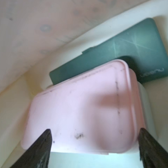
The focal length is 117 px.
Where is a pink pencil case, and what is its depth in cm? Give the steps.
Pixel: (82, 109)
Edge pixels: (67, 79), (98, 154)
Span in pixels = √((98 − 67)² + (154 − 79)²) = 81 px
Physical span ≈ 9.3 cm
Depth = focal length × physical span ÷ span in pixels = 117 × 9.3 ÷ 81 = 13.4 cm
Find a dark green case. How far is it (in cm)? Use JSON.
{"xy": [126, 50], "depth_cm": 15.8}
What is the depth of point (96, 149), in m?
0.11
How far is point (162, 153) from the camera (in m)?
0.07
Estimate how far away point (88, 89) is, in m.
0.14
